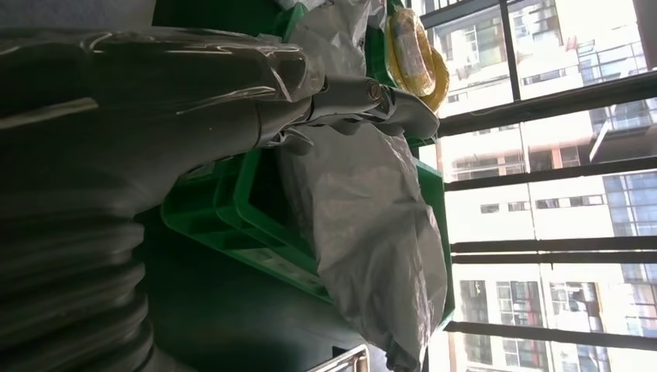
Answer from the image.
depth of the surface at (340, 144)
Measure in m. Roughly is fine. approximately 0.26 metres
